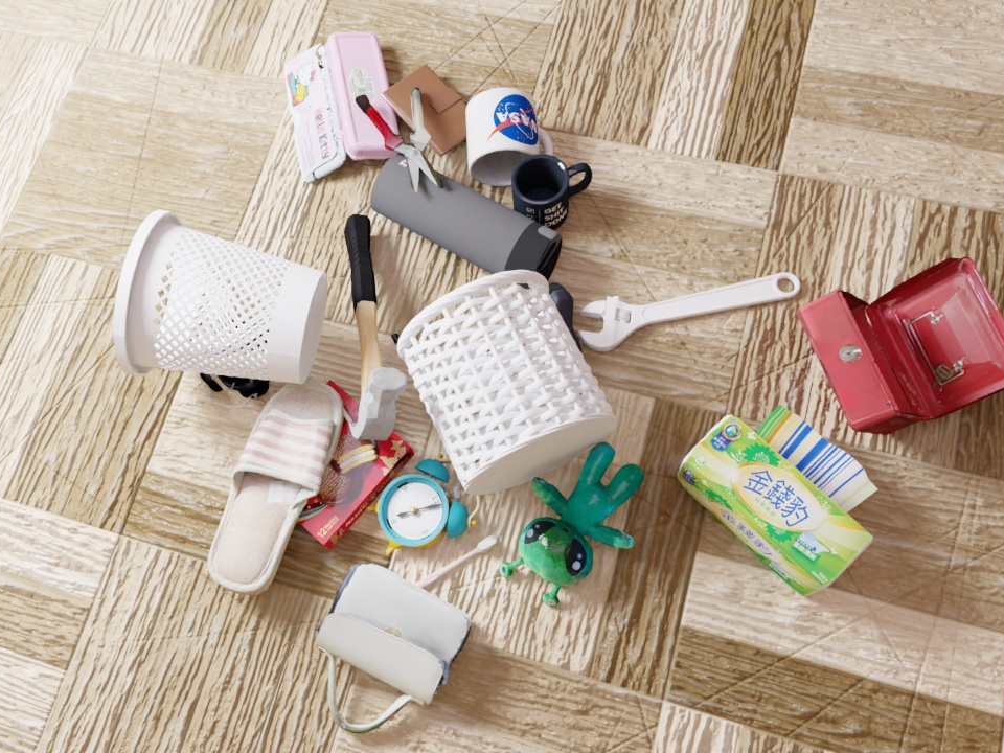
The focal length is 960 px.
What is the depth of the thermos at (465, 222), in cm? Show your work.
Edge pixels: (376, 176), (555, 267)
Actual size parallel to the image plane: about 25.3 cm
Size in pixels = sqrt((555 - 376)^2 + (267 - 176)^2) = 201 px
Depth = focal length * actual size / size in pixels = 960 * 25.3 / 201 = 120.8 cm
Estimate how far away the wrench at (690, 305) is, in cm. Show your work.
Edge pixels: (579, 336), (795, 274)
Actual size parallel to the image plane: about 27.4 cm
Size in pixels = sqrt((795 - 579)^2 + (336 - 274)^2) = 225 px
Depth = focal length * actual size / size in pixels = 960 * 27.4 / 225 = 116.9 cm
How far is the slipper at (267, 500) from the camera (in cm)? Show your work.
Edge pixels: (321, 382), (226, 587)
Actual size parallel to the image plane: about 26.1 cm
Size in pixels = sqrt((321 - 226)^2 + (587 - 382)^2) = 226 px
Depth = focal length * actual size / size in pixels = 960 * 26.1 / 226 = 110.9 cm
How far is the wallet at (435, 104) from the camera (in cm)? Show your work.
Edge pixels: (404, 77), (463, 142)
Actual size parallel to the image plane: about 11.8 cm
Size in pixels = sqrt((463 - 404)^2 + (142 - 77)^2) = 88 px
Depth = focal length * actual size / size in pixels = 960 * 11.8 / 88 = 128.7 cm
